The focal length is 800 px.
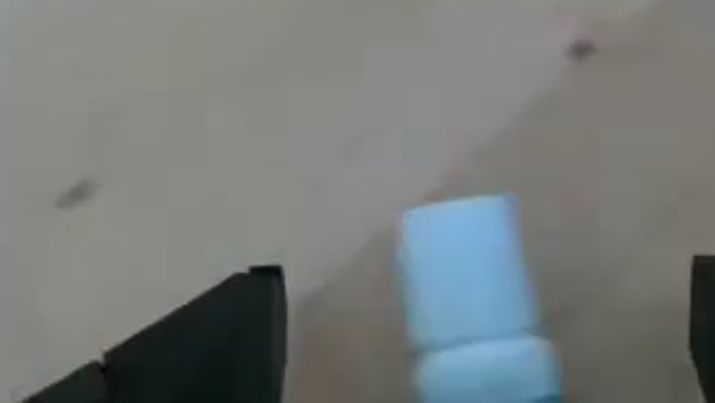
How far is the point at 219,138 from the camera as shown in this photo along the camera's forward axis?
0.430 ft

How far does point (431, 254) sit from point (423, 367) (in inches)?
0.56

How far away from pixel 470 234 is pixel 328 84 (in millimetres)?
42

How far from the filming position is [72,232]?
130mm

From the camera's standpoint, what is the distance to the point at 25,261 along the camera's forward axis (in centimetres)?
13.0

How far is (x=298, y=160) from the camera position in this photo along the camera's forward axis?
0.421ft

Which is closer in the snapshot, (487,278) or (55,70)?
(487,278)

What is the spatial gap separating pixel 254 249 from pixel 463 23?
1.97 inches

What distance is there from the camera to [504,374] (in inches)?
3.75

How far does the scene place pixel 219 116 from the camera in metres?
0.13

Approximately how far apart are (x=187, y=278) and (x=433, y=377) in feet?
0.15

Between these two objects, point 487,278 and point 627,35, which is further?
point 627,35

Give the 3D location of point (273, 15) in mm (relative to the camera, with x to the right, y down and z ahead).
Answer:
(-14, -32, 135)

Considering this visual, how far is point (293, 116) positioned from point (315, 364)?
3.9 cm

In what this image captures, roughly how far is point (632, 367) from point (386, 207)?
1.70 inches

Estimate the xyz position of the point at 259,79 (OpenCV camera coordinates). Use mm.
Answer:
(-16, -20, 133)

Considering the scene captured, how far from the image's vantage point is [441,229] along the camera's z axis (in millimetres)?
103

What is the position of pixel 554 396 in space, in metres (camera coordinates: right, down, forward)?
(0.024, 0.024, 0.098)

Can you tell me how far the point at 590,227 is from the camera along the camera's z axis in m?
0.12

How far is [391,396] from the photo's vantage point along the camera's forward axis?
0.386ft
